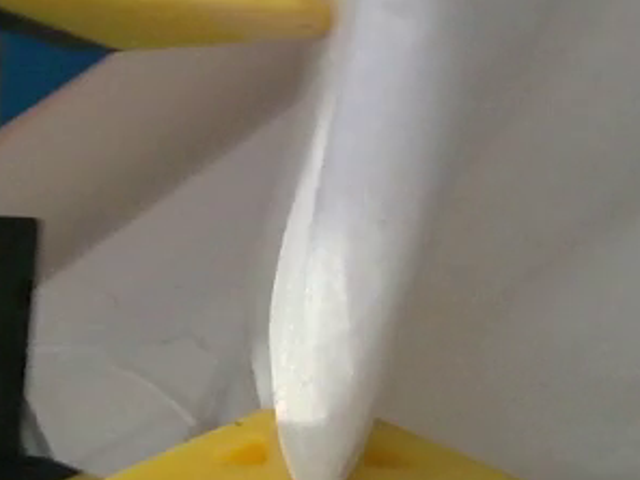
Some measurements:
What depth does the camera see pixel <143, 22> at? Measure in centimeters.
13.8 cm, roughly.

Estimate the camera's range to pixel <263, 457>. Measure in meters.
Roughly 0.084 m.

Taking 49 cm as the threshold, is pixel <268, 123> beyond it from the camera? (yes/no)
Yes

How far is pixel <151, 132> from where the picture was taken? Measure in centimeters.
Pixel <151, 132> sits about 83.1 cm away.

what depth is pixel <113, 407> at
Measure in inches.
The depth is 26.7 in.

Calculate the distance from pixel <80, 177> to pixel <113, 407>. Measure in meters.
Around 0.245 m.

